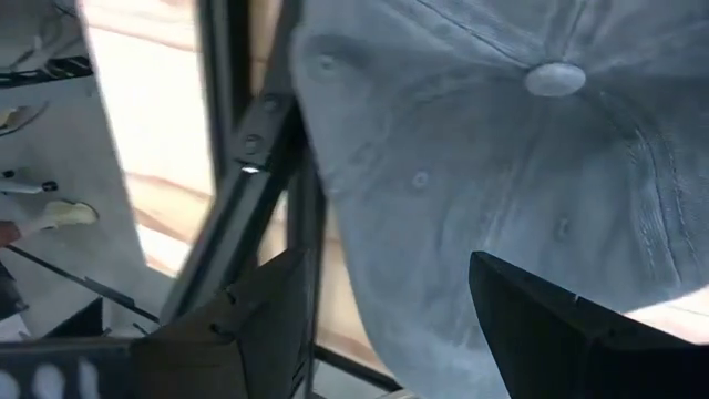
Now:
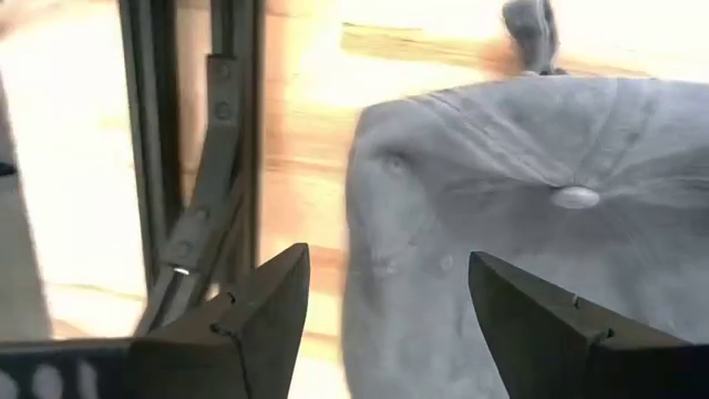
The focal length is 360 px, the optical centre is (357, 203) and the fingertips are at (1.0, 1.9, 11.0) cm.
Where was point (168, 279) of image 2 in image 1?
[237, 177]
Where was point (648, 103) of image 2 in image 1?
out of view
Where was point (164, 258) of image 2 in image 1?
[232, 154]
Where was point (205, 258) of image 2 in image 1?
[275, 156]
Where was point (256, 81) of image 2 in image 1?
out of view
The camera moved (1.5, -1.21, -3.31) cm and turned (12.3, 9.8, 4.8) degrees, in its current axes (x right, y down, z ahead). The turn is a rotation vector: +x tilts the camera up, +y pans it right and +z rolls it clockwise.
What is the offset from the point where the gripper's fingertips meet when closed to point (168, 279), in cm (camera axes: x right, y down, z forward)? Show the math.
Match in image 1: (237, 177)
Lens distortion: small
Corrected for the turn = (237, 177) rotated by (-12.3, -9.8, -4.8) degrees = (163, 270)
Disparity in y = 270 - 279 = -9 px, too small to triangulate
Depth ≈ 20.2 cm
Right of the camera = (x - centre x) * depth / focal length = (168 - 357) * 20.2 / 360 = -10.6 cm
Down from the camera = (y - centre y) * depth / focal length = (279 - 203) * 20.2 / 360 = 4.3 cm
Offset = (right, down, depth) - fingertips = (-10.6, 4.3, 20.2) - (1.0, 1.9, 11.0) = (-11.6, 2.4, 9.2) cm
Is that point where the fingertips would close? no
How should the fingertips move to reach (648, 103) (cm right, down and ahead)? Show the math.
Match in image 1: out of view, so can't triangulate
Depth ≈ 16.8 cm
Right of the camera ≈ 13.8 cm
Down from the camera ≈ -4.7 cm
Offset = (right, down, depth) - fingertips = (13.8, -4.7, 16.8) - (1.0, 1.9, 11.0) = (12.8, -6.6, 5.8) cm
Is that point where the fingertips would close? no
